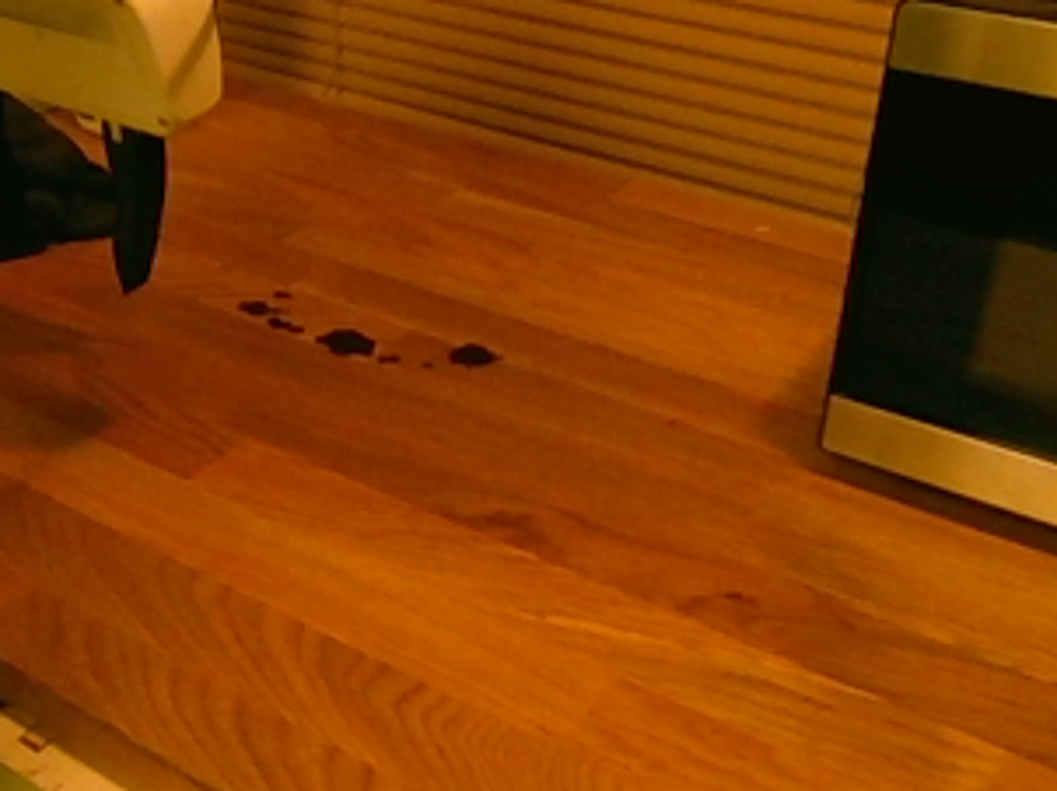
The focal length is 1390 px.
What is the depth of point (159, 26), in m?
0.577
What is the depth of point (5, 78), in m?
0.650
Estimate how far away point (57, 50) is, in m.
0.619
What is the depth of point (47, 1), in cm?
61.2
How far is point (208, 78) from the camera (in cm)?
60.6
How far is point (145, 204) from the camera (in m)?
0.663
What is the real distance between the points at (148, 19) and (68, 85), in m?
0.072
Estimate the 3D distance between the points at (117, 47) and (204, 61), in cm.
3.8
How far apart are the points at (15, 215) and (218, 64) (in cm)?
17.3
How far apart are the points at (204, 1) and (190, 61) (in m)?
0.026
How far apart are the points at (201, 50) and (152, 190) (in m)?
0.088
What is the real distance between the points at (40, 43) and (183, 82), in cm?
7.9
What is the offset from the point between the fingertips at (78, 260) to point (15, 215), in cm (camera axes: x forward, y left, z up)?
0.9, 3.5, 2.5
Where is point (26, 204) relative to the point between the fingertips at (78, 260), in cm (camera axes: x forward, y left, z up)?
1.3, 3.1, 3.1
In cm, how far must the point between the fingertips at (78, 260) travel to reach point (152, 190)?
7.6
